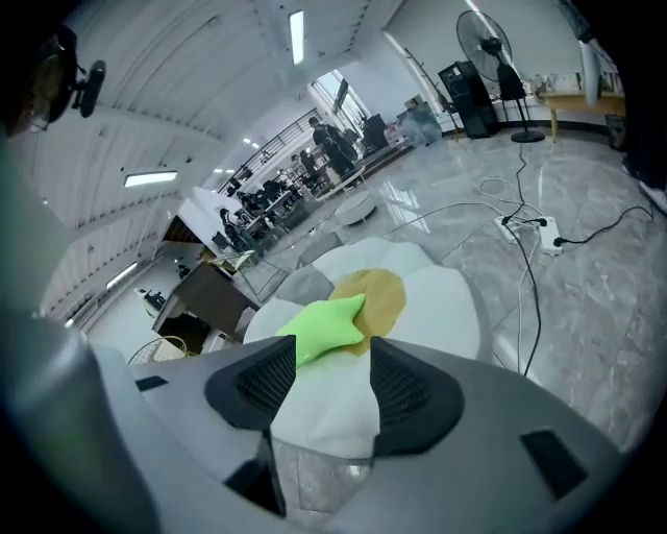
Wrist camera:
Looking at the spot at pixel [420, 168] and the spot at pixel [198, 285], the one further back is the spot at pixel [420, 168].
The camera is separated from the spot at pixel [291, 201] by 3.62m.
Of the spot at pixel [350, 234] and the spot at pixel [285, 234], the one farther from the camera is the spot at pixel [285, 234].
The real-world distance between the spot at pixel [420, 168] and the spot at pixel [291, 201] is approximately 2.89m.
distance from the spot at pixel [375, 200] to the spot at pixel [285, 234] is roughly 2.70m
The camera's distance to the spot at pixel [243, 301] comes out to 1.32m.
